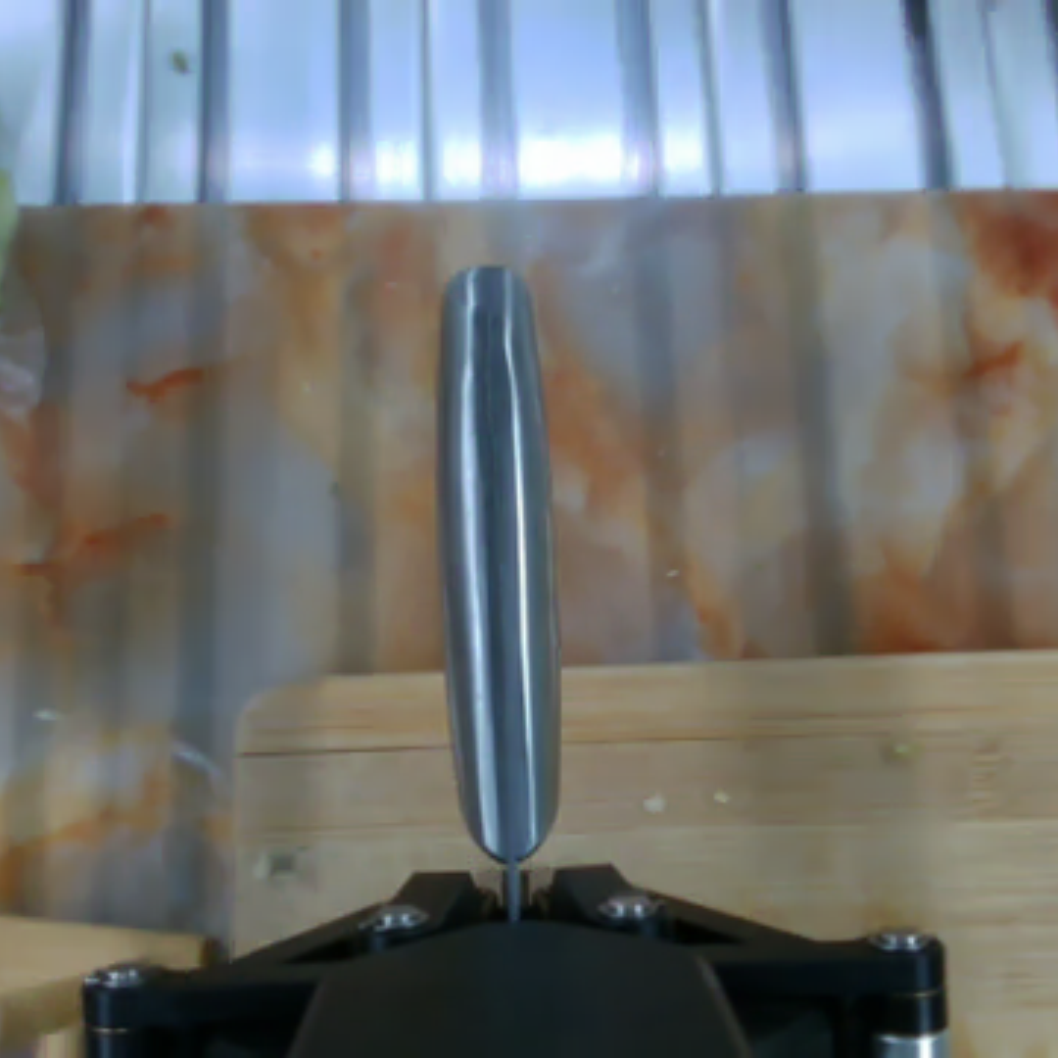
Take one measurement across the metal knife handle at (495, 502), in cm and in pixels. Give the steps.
Real span ≈ 7.3 cm
Opposite edges: (484, 268), (512, 861)
Apparent span = sqrt((512 - 484)^2 + (861 - 268)^2) = 594 px
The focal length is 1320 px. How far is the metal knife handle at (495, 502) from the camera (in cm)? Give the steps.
Depth = focal length * real span / apparent span = 1320 * 7.3 / 594 = 16.2 cm
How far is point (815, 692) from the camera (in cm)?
31.3
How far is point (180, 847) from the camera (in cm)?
32.5
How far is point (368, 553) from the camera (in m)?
0.343
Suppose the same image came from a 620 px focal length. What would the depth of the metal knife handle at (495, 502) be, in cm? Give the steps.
Depth = focal length * real span / apparent span = 620 * 7.3 / 594 = 7.6 cm
